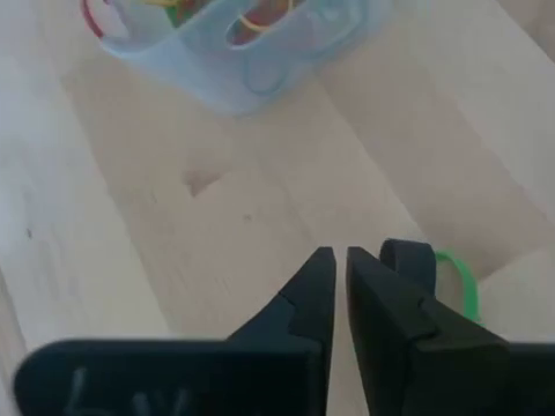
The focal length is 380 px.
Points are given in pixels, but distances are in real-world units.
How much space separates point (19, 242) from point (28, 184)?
0.126 feet

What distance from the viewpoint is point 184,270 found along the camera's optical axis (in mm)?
211

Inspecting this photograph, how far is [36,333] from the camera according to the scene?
0.782 feet

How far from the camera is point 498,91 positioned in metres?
0.170

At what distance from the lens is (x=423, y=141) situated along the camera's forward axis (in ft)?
0.585

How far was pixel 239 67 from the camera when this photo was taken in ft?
0.580

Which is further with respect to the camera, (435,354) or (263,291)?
(263,291)

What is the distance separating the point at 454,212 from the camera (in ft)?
0.553

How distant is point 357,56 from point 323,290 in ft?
0.518

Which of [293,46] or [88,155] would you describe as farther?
[88,155]

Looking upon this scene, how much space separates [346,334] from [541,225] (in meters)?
0.100

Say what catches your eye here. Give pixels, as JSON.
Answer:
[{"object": "green band", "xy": [458, 281]}]

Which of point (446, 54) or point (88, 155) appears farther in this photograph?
point (88, 155)

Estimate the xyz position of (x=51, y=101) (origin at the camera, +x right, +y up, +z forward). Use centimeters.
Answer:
(-15.3, 7.3, 26.6)

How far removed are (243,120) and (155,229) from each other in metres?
0.080

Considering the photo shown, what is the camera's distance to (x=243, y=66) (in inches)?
6.96

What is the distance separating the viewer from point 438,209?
171 mm

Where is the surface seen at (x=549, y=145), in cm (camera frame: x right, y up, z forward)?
(12.2, 2.8, 15.9)
